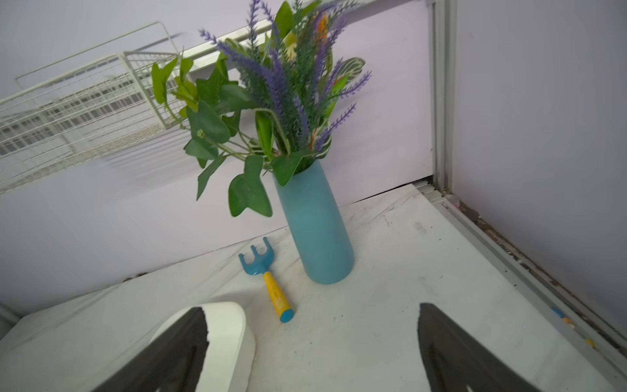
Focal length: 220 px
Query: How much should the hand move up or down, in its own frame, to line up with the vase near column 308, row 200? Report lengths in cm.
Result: 6 cm down
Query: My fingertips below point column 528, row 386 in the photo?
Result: no
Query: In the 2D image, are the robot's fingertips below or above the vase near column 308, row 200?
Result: below
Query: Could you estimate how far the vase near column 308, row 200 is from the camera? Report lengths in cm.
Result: 31 cm
